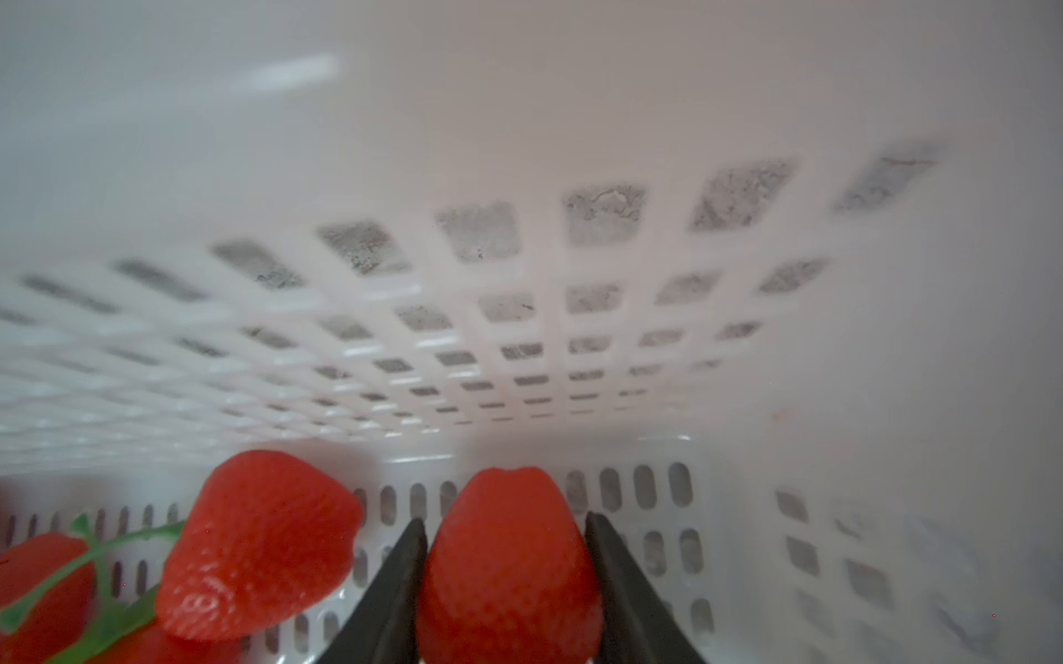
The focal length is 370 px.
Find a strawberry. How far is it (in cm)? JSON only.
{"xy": [511, 598], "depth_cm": 6.7}
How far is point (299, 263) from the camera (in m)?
0.043
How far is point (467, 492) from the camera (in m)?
0.084
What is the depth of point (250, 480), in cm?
9.3
